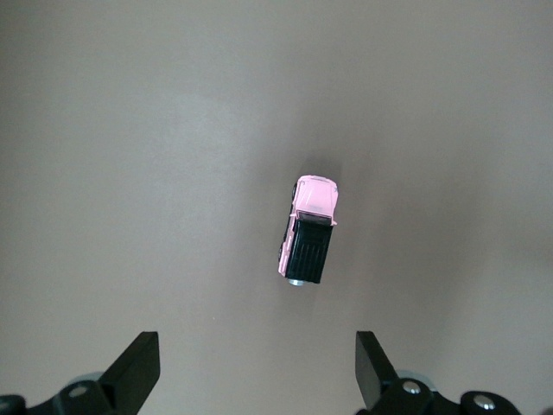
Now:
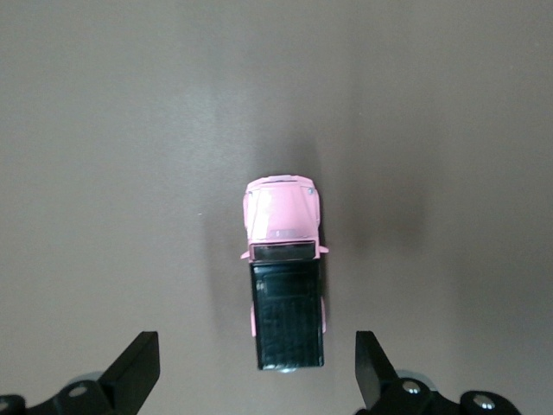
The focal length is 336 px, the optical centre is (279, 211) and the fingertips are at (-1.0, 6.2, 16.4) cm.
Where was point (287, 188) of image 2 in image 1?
[323, 184]
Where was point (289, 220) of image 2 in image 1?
[320, 201]
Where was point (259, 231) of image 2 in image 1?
[302, 203]
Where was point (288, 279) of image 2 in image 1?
[315, 232]
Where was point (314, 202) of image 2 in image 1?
[335, 196]
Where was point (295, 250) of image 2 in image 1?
[319, 218]
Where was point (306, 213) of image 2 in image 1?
[330, 201]
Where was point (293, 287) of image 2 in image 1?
[316, 237]
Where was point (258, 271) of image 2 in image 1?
[300, 224]
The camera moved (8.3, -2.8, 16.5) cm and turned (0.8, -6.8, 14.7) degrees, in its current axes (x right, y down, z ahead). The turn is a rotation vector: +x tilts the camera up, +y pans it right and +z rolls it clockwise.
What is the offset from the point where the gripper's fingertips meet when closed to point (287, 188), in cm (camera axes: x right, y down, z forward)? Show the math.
Same point in image 1: (323, 184)
Lens distortion: small
Without the rotation = (323, 184) rotated by (-0.8, 6.8, -14.7) degrees = (356, 172)
Disparity in x = 356 - 287 = 69 px
Pixels from centre = 356 - 279 = 77 px
Depth = (focal length * move right - pixels from centre * move ahead) / disparity = (336 * 8.3 - 77 * 16.5) / 69 = (2788.8 - 1270.5) / 69 = 1518.3 / 69 = 22.0 cm
Right of the camera = (x - centre x) * depth / focal length = (287 - 279) * 22.0 / 336 = 0.5 cm
Down from the camera = (y - centre y) * depth / focal length = (188 - 211) * 22.0 / 336 = -1.5 cm
Offset = (right, down, depth) - fingertips = (0.5, -1.5, 22.0) - (-1.0, 6.2, 16.4) = (1.5, -7.7, 5.6) cm
Between the fingers? no
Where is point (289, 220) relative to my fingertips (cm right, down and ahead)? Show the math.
Same point in image 1: (320, 201)
Lens distortion: small
Without the rotation = (320, 201) rotated by (-0.8, 6.8, -14.7) degrees = (357, 190)
Disparity in x = 357 - 289 = 68 px
Pixels from centre = 357 - 279 = 78 px
Depth = (focal length * move right - pixels from centre * move ahead) / disparity = (336 * 8.3 - 78 * 16.5) / 68 = (2788.8 - 1287) / 68 = 1501.8 / 68 = 22.1 cm
Right of the camera = (x - centre x) * depth / focal length = (289 - 279) * 22.1 / 336 = 0.7 cm
Down from the camera = (y - centre y) * depth / focal length = (220 - 211) * 22.1 / 336 = 0.6 cm
Offset = (right, down, depth) - fingertips = (0.7, 0.6, 22.1) - (-1.0, 6.2, 16.4) = (1.7, -5.6, 5.7) cm
Between the fingers? no
